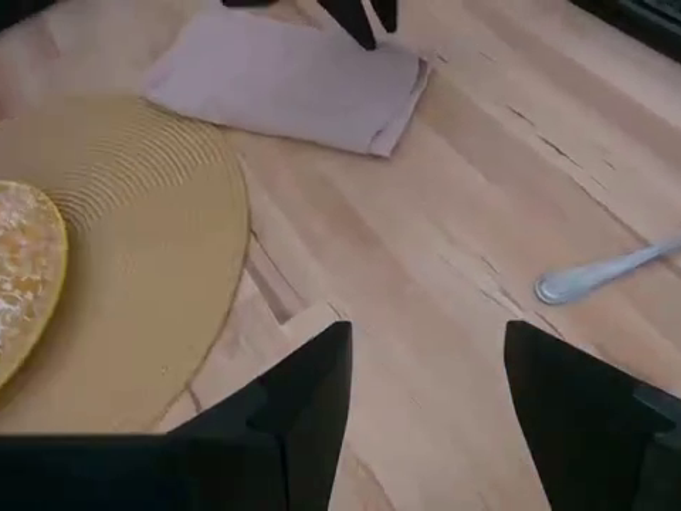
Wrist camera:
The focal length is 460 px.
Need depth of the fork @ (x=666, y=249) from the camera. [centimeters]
26.6 centimeters.
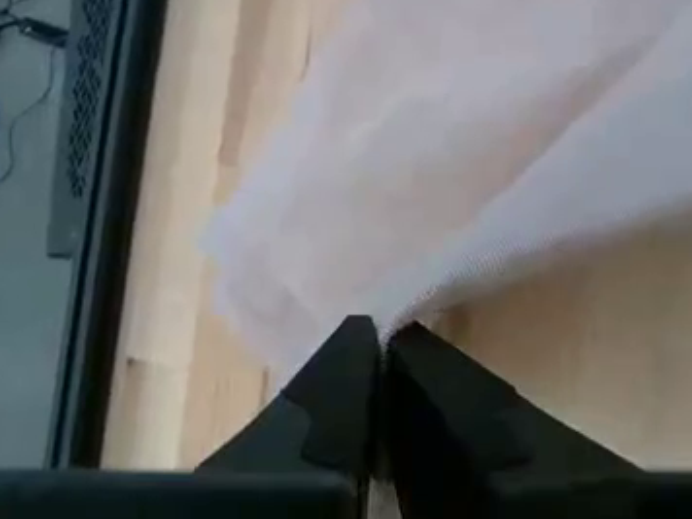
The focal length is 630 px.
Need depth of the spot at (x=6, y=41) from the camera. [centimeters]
180.2 centimeters.
